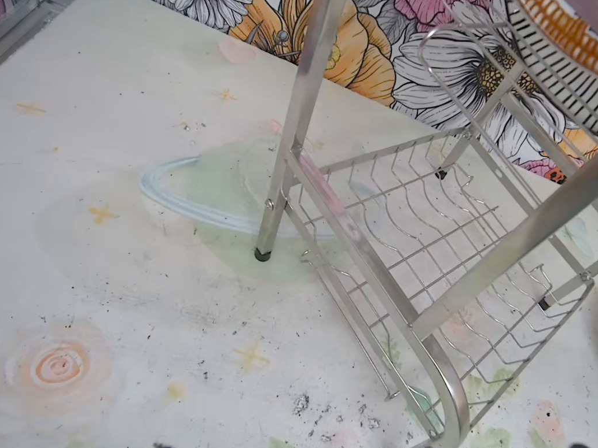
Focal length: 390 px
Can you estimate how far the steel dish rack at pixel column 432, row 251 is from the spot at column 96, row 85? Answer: 42.5 centimetres
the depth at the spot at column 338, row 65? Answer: 60.9 centimetres
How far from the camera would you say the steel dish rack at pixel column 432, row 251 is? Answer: 48.1 centimetres
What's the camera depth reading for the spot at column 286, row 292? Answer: 40.0 centimetres
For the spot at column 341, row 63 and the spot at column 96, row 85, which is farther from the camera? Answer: the spot at column 341, row 63
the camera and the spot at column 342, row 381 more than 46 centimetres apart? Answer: no
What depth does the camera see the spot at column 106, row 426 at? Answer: 30.7 centimetres
